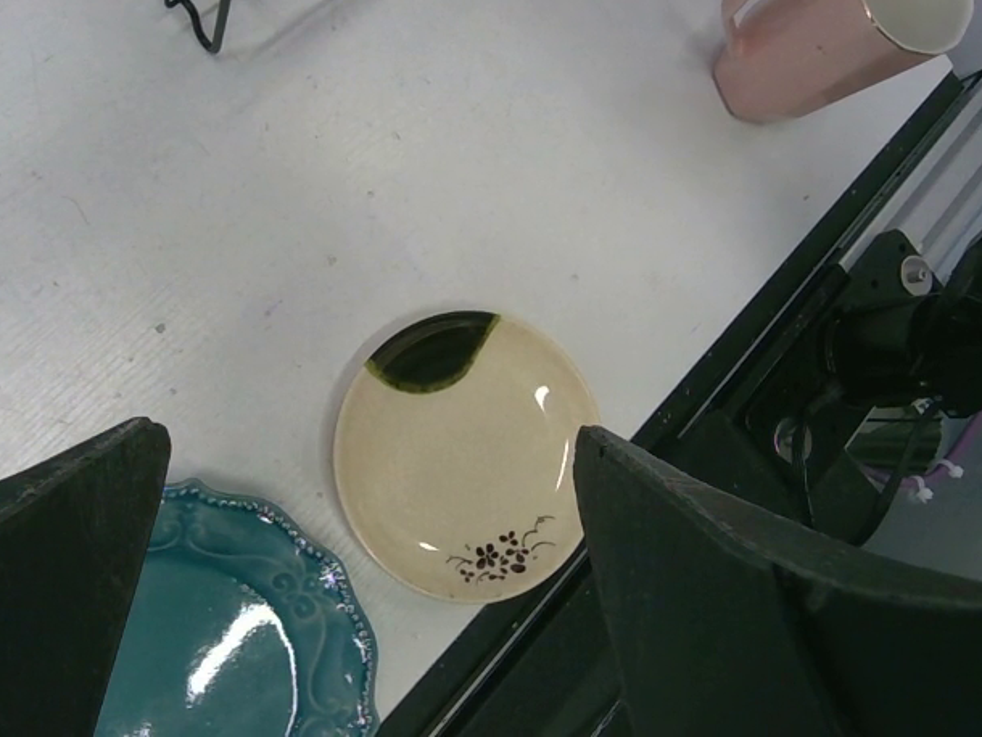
Input: To put the cup where the teal scalloped plate at (245, 660) is, should it go right or left in the photo?
A: left B: right
Output: A: left
Input: Starting from the cup, which way in the image do you go to reach the teal scalloped plate at (245, 660): up or down?
A: down B: up
Output: A: down
